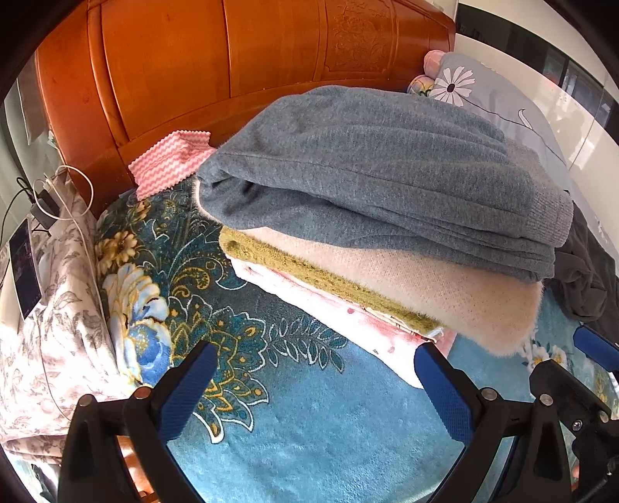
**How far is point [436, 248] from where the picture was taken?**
That's 133 mm.

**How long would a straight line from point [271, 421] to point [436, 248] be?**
233 mm

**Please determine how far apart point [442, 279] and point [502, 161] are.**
Approximately 93 mm.

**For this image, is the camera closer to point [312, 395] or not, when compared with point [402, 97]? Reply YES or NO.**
NO

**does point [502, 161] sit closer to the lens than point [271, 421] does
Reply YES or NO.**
YES

